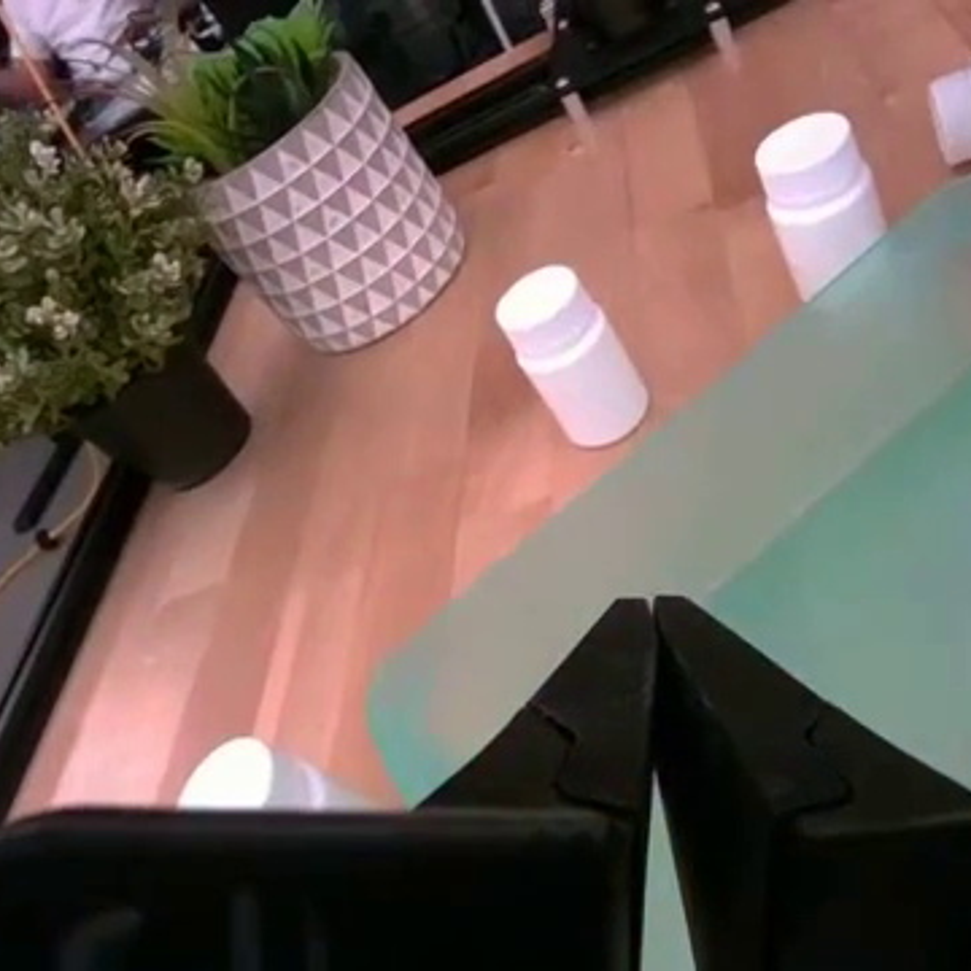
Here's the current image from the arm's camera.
> If the green plant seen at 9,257 were pushed directly away from the bottle seen at 818,187, would it move to the right or left in the image? Answer in JSON.
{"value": "left"}
> Slicing the image top to bottom at a point between the bottle seen at 818,187 and the green plant, would the bottle seen at 818,187 be in the right or left half? Answer in JSON.
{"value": "right"}
> Is the strip of image to the left of the dark pot seen at 171,427 narrower than the strip to its right? Answer in JSON.
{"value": "yes"}
